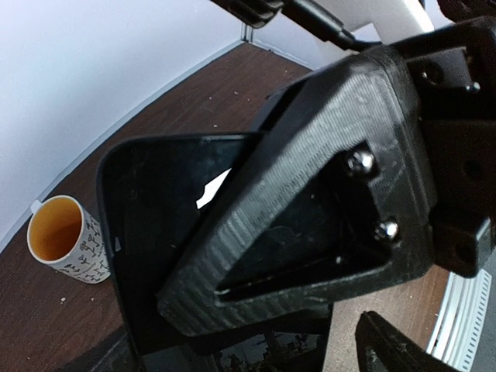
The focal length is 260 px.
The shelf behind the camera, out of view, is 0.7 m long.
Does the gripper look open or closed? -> It looks open, with a gap between its two black fingers.
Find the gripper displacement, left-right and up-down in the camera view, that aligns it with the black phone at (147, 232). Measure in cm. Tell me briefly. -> It needs 2.9 cm to the left and 5.1 cm up.
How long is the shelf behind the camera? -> The shelf behind the camera is 0.7 m long.
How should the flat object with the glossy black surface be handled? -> Grip it gently by its edges so the glossy surface doesn't get scratched.
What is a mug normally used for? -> Holding drinks.
